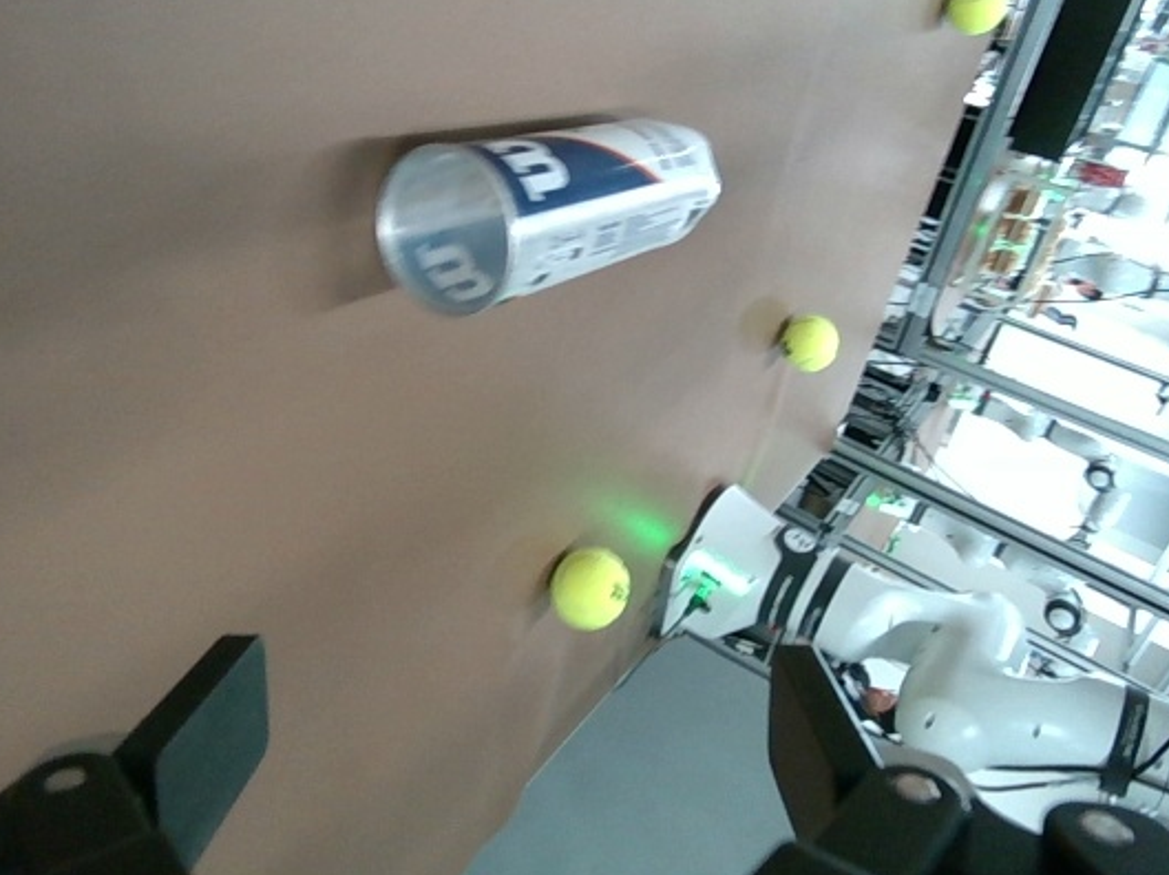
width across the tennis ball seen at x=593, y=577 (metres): 0.066
